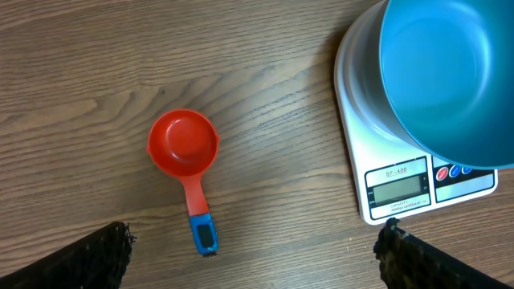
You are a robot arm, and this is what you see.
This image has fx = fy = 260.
**Question:** For someone behind the camera facing the same way, is the scale at pixel (x=409, y=184) on their right-hand side?
**Answer:** yes

**Question:** To place a caption next to the red button at pixel (x=442, y=175) inside the gap between the red button at pixel (x=442, y=175) and the gripper, should it sit to the right or left of the red button at pixel (x=442, y=175)?
**Answer:** left

**Question:** Would the red button at pixel (x=442, y=175) get closer to the centre if the camera's view shifted left?
**Answer:** no

**Question:** Annotating this image, I draw a line starting at the scoop at pixel (x=182, y=137) and ending at the gripper. Does it head left or right?
**Answer:** right

**Question:** With the camera's leftward direction counted as positive, is the sideways correction the gripper needs to line up with the blue handle at pixel (x=202, y=223) negative or positive?
**Answer:** positive

